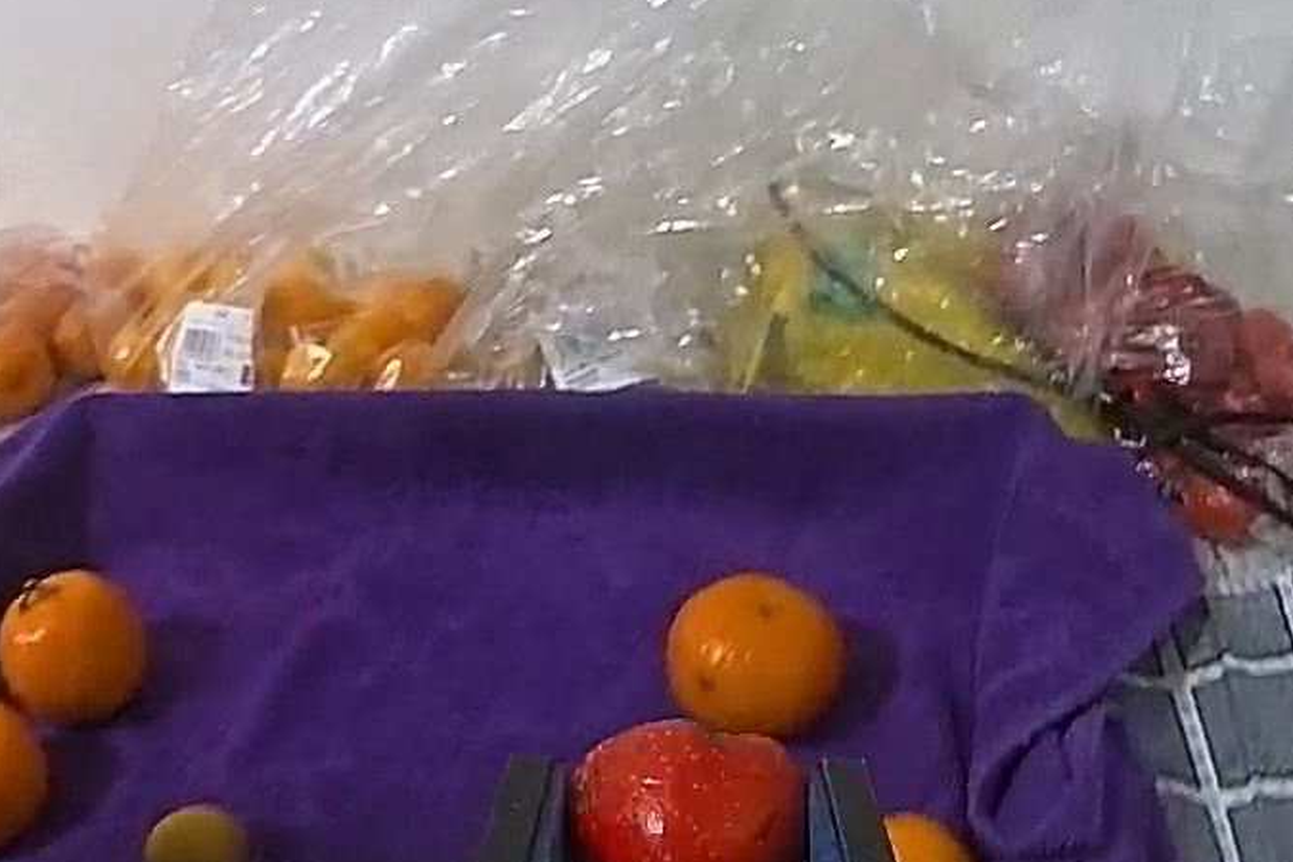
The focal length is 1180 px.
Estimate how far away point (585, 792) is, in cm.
11.4
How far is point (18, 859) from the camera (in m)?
0.26
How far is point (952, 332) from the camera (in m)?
0.37
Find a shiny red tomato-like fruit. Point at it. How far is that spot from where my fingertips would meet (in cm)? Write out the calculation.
Where the fingertips would meet: pixel (695, 820), depth ~ 12.9 cm
Shiny red tomato-like fruit: pixel (679, 818), depth ~ 10.8 cm
Ahead = object depth - fingertip depth = 10.8 - 12.9 = -2.1 cm
Right of the fingertips ~ -0.2 cm
Down from the fingertips ~ -0.6 cm
Straight-line distance = sqrt(ahead**2 + right**2 + down**2) = sqrt((-2.1)**2 + (-0.2)**2 + (-0.6)**2) = 2.2 cm
